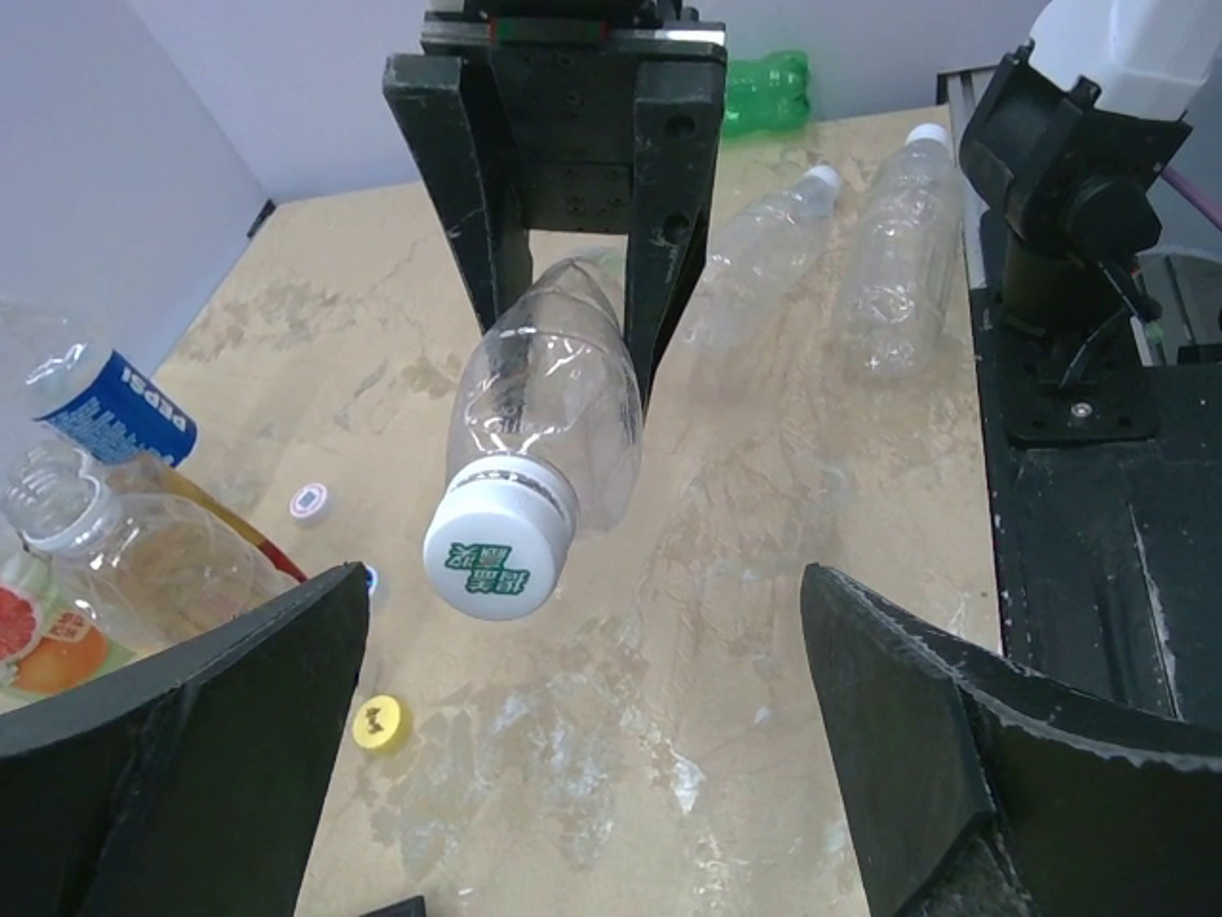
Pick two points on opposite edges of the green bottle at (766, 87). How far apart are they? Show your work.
True size ~ 5.6 cm
Opposite edges: (766, 58), (766, 128)
Size in pixels = 128 - 58 = 70 px
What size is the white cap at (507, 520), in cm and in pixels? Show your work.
True size ~ 3.6 cm
Opposite edges: (468, 614), (532, 461)
Size in pixels = sqrt((532 - 468)**2 + (614 - 461)**2) = 166 px
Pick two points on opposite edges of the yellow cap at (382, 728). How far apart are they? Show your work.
True size ~ 2.8 cm
Opposite edges: (382, 696), (382, 749)
Size in pixels = 749 - 696 = 53 px
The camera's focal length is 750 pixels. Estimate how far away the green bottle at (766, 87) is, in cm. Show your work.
Depth = focal length * true size / size in pixels = 750 * 5.6 / 70 = 60.0 cm
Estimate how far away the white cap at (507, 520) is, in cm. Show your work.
Depth = focal length * true size / size in pixels = 750 * 3.6 / 166 = 16.3 cm
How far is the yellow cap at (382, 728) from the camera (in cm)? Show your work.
Depth = focal length * true size / size in pixels = 750 * 2.8 / 53 = 39.6 cm
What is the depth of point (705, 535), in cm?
42.6
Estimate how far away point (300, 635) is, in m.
0.12
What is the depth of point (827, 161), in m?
0.61
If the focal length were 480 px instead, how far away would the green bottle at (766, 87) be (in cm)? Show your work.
Depth = focal length * true size / size in pixels = 480 * 5.6 / 70 = 38.4 cm
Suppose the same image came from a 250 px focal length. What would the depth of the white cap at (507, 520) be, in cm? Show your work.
Depth = focal length * true size / size in pixels = 250 * 3.6 / 166 = 5.4 cm
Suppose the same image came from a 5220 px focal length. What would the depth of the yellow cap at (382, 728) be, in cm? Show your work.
Depth = focal length * true size / size in pixels = 5220 * 2.8 / 53 = 275.8 cm
